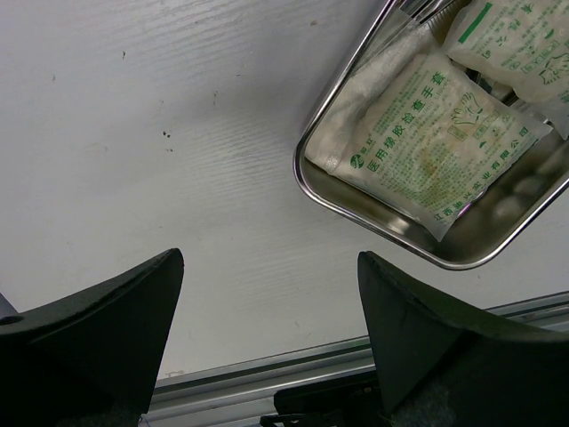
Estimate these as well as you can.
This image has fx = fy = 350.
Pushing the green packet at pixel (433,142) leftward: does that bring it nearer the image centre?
yes
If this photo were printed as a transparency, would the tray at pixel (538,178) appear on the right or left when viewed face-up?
right
